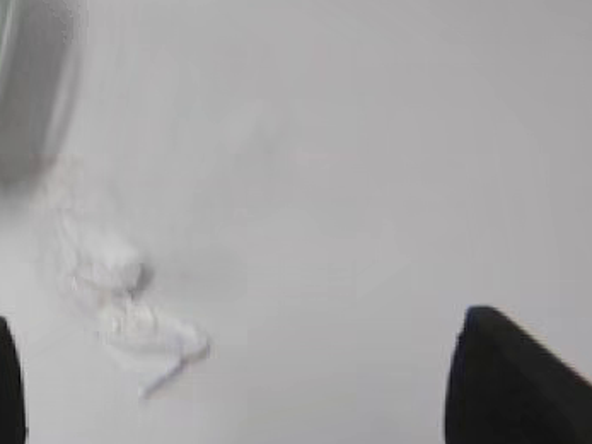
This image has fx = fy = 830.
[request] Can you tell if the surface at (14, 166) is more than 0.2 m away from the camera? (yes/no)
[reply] yes
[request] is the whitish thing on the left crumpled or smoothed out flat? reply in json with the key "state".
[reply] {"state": "crumpled"}
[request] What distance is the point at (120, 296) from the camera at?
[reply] 0.427 m
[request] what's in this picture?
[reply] a blurry close-up of a pale grey surface with a crumpled, whitish translucent thing on the left, part of a greyish object in the top left corner, and dark gripper fingers at the bottom corners.
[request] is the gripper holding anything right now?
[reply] no, there's nothing between its fingers.
